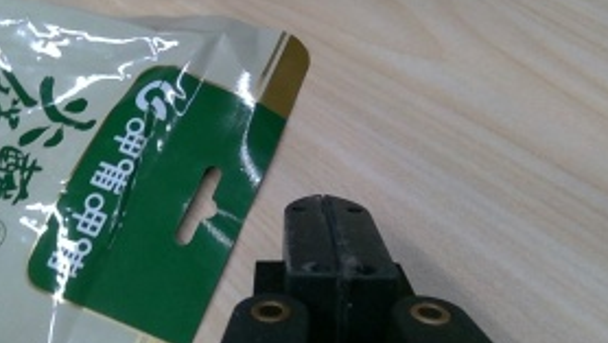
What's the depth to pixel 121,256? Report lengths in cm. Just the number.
13.3
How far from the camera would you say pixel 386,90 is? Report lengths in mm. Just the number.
152
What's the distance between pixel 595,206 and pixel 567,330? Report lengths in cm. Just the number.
3.5
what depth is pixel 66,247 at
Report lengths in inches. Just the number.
5.3
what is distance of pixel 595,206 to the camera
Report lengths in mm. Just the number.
130
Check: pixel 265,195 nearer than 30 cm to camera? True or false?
true
